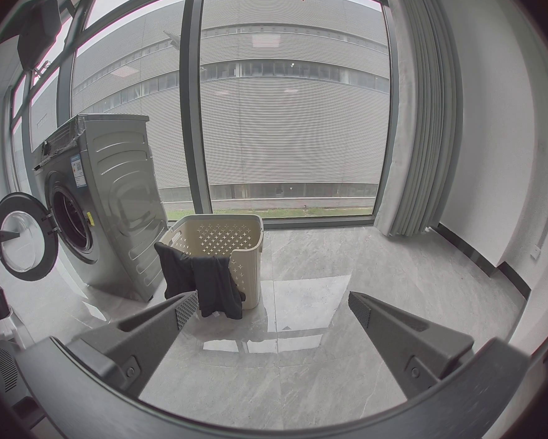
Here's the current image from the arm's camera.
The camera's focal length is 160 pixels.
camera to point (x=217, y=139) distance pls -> 99.8 cm
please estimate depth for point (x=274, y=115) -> 95.7 cm
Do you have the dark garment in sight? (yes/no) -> yes
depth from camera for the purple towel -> This image doesn't seem to have a purple towel in it.
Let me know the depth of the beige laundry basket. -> 75.0 cm
